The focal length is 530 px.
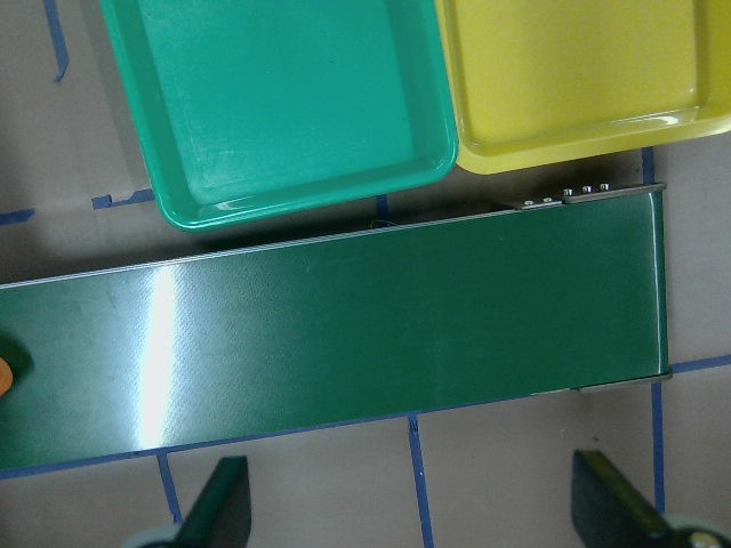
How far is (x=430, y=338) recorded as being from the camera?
1.375ft

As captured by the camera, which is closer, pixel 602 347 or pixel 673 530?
pixel 673 530

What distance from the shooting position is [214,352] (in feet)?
1.373

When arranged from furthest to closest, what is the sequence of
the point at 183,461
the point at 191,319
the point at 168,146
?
the point at 183,461 > the point at 168,146 > the point at 191,319

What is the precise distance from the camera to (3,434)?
0.425 meters

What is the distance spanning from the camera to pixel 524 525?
21.03 inches

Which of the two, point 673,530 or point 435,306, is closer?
point 673,530

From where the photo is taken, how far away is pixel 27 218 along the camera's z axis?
0.462m

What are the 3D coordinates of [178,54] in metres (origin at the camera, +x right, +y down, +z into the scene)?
(-0.155, -0.180, 0.434)

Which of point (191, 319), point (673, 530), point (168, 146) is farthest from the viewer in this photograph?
point (168, 146)

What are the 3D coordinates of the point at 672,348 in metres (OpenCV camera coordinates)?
(0.287, 0.071, 0.500)

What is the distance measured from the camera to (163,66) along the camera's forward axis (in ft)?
1.429

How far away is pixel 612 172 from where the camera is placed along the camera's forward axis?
1.529 feet

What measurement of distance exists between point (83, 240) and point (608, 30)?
481 mm

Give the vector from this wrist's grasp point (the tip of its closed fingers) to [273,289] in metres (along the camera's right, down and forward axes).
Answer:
(-0.084, -0.046, 0.249)

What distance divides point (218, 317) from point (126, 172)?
0.158m

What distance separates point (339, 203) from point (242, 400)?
0.605ft

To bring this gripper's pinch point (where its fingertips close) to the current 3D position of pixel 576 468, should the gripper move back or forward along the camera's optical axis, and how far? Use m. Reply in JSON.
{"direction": "back", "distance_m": 0.019}

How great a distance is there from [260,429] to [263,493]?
0.125 metres

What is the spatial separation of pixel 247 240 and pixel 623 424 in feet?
1.305

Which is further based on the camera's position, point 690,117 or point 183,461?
point 183,461

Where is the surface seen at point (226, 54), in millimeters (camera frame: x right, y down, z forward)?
(-116, -180, 434)

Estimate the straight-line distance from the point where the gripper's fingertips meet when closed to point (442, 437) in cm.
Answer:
37.1

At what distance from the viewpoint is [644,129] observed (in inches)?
17.03

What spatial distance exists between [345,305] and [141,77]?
0.246m

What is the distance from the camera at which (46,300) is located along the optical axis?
0.406 metres

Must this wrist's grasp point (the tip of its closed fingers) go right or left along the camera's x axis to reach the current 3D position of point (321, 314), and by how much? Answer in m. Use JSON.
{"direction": "left", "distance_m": 0.048}
